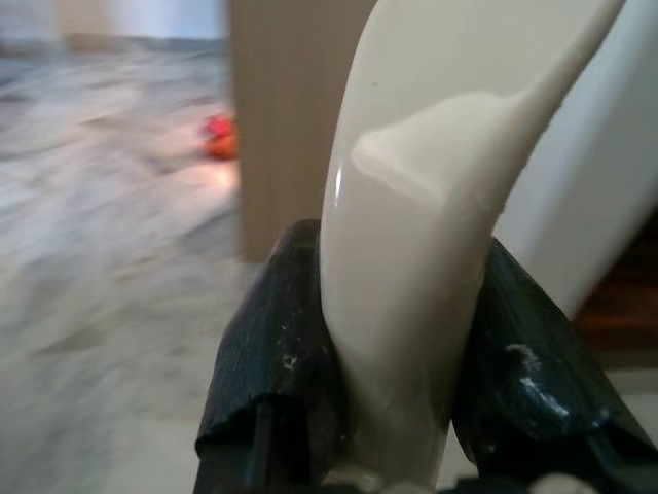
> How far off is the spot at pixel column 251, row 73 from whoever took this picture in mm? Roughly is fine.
854 millimetres
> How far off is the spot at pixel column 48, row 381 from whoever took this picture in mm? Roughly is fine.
870 millimetres
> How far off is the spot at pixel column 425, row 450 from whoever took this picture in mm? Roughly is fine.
69 millimetres
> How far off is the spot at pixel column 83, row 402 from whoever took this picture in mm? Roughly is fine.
840 millimetres
